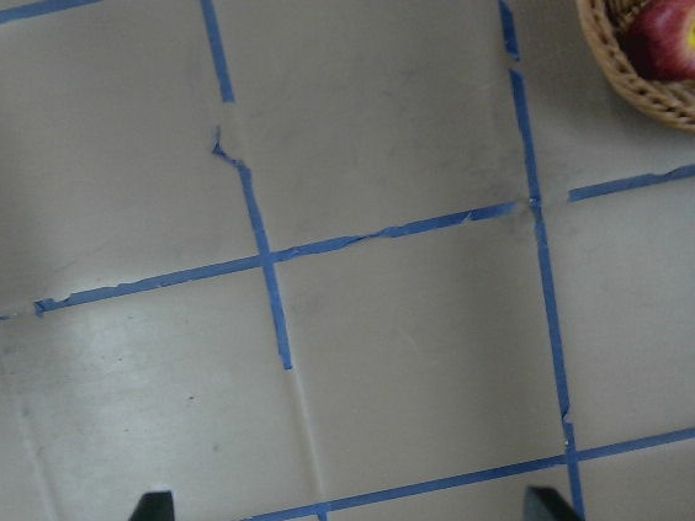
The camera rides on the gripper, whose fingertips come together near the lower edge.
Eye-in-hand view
Prompt: I want to touch the red apple. How should I move, in my own frame (centimetres)?
Response: Right by 24.5 centimeters, up by 21.7 centimeters, forward by 27.0 centimeters

